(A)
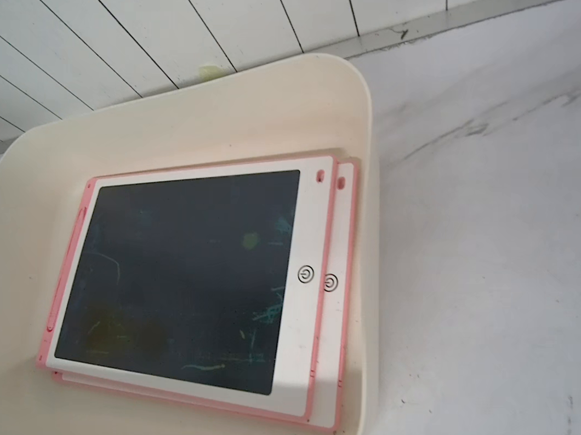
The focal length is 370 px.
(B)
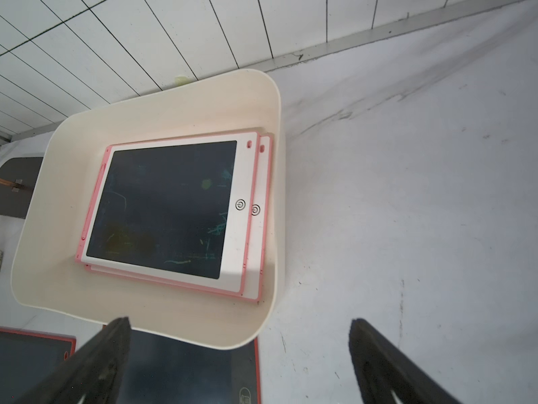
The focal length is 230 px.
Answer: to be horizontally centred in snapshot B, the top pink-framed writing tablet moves right.
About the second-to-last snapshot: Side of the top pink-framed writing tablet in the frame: left.
